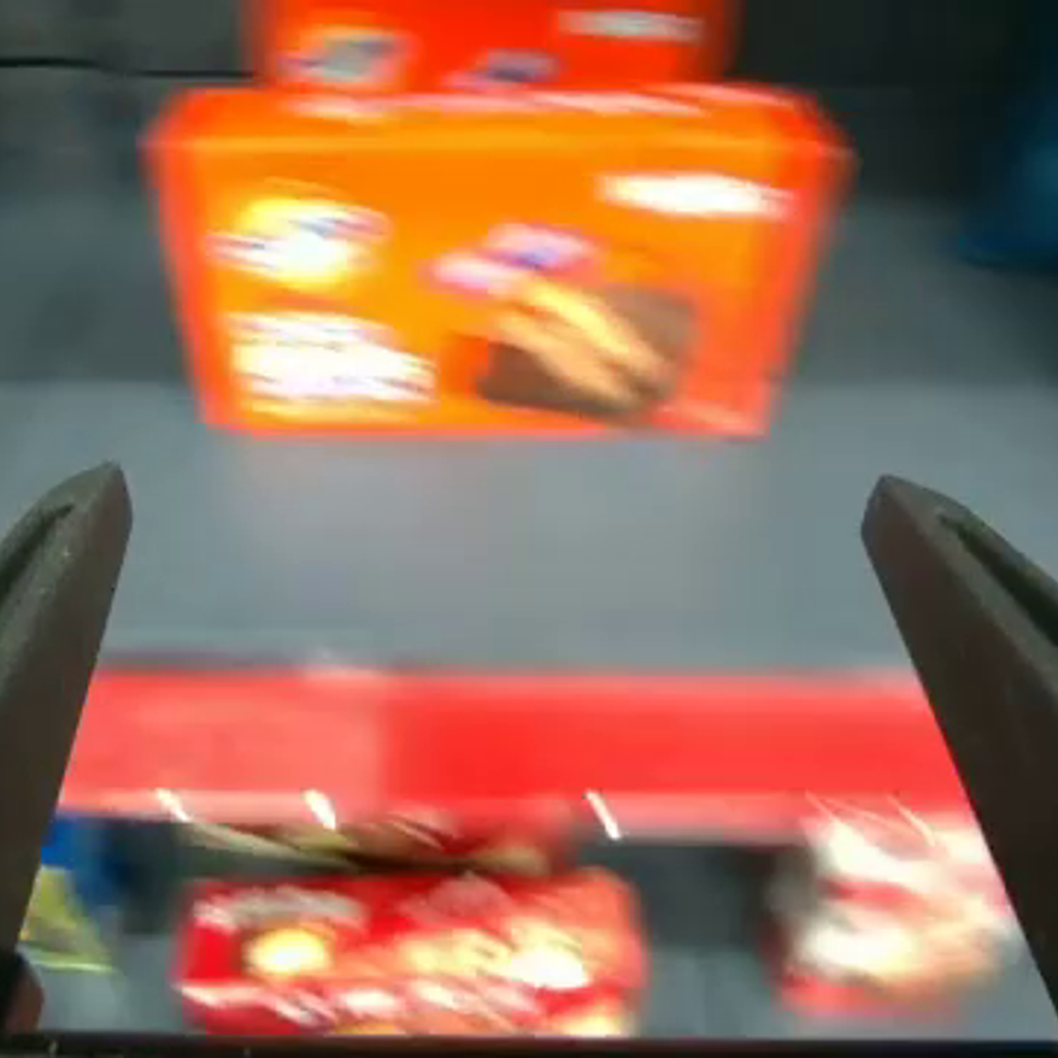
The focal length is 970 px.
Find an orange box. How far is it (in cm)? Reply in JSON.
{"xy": [515, 260], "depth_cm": 28.3}
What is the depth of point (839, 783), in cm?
26.1
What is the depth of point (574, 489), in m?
0.311
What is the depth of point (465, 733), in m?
0.261
